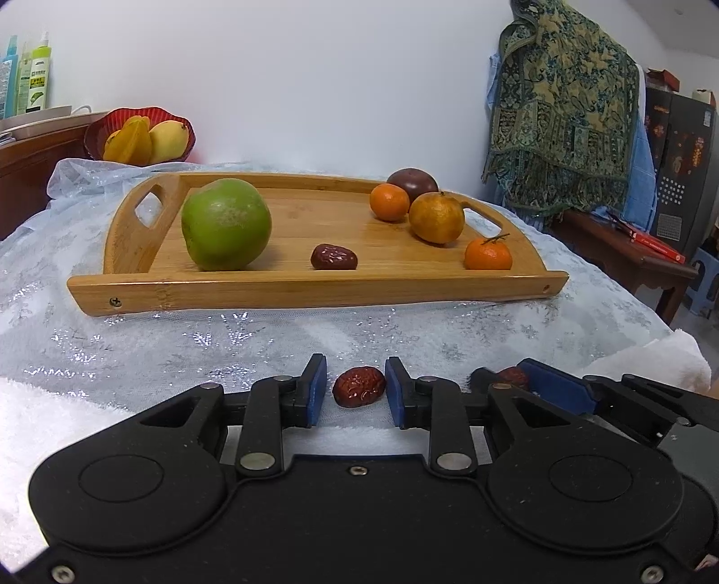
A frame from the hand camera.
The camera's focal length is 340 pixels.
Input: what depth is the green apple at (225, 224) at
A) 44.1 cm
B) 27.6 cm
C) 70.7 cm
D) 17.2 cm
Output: D) 17.2 cm
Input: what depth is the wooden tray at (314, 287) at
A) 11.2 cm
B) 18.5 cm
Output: B) 18.5 cm
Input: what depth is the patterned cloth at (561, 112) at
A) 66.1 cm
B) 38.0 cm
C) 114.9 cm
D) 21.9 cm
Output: A) 66.1 cm
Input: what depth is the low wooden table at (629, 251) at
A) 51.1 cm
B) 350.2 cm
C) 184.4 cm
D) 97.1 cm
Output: A) 51.1 cm
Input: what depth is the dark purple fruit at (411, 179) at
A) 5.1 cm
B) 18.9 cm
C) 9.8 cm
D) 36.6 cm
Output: D) 36.6 cm
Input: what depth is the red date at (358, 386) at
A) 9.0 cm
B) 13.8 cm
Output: B) 13.8 cm
